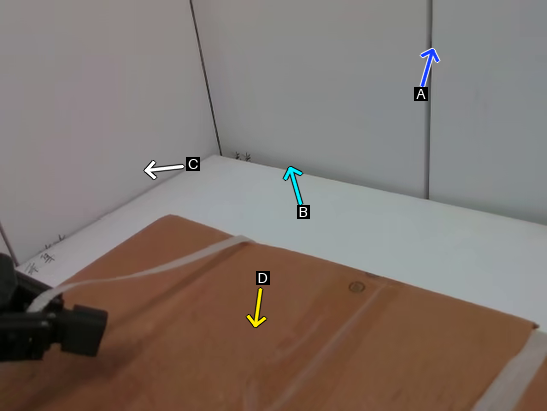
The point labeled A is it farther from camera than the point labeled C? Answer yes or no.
no
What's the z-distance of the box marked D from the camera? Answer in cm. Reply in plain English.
Along the camera's viewing axis, the box marked D is 53.5 cm out.
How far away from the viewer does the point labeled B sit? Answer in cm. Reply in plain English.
The point labeled B is at a depth of 86.7 cm.
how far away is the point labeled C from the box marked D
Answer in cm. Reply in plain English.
Taking depth into account, the box marked D and the point labeled C are 41.4 cm apart.
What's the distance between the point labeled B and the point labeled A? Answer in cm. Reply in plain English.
The Euclidean distance from the point labeled B to the point labeled A measures 32.4 cm.
